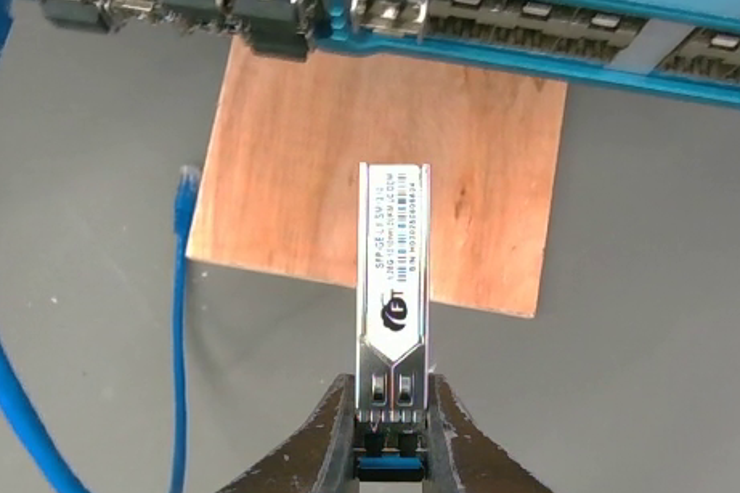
> Measure the plug for me, longest side. (in cm) Reply in plain English.
Judging from the image, the plug is about 6 cm long.
> Could you estimate how far the plug is from the camera? (in cm) Reply in plain English.
Seen from the camera, the plug lies at a depth of 12 cm.
> What's the distance between the switch at [589, 31] and the plug at [392, 256]? (in cm) Reply in plain English.
A string stretched from the switch to the plug would measure 6 cm.
